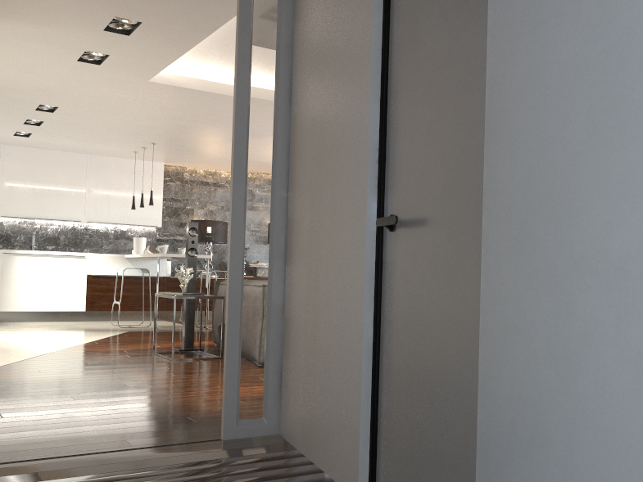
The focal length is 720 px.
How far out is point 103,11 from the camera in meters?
5.07

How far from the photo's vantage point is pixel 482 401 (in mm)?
1383

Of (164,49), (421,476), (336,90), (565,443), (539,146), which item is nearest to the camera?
(565,443)

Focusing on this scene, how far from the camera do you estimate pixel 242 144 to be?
349 centimetres

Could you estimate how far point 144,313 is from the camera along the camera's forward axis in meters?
11.4

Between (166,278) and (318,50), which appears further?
(166,278)

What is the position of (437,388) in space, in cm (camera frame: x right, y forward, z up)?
(34, 207, -43)

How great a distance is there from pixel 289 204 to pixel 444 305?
5.29 feet

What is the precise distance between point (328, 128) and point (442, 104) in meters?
0.94

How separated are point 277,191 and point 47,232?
8779 millimetres

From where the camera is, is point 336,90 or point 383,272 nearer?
point 383,272

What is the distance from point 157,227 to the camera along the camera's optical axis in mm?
11887

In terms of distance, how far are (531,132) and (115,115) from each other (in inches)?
306

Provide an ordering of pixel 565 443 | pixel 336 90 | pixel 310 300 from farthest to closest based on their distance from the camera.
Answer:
pixel 310 300 > pixel 336 90 > pixel 565 443

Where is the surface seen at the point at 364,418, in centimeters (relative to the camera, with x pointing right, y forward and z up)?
(15, 251, -62)

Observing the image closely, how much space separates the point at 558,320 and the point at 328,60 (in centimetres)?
212

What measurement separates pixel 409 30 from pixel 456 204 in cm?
71

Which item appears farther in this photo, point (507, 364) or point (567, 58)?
point (507, 364)

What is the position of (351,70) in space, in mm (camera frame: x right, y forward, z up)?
(119, 2763, 648)

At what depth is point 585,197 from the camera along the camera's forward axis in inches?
43.8

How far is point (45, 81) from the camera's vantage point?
710 centimetres

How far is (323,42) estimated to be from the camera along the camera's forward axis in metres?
3.14

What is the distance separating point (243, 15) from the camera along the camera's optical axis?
138 inches
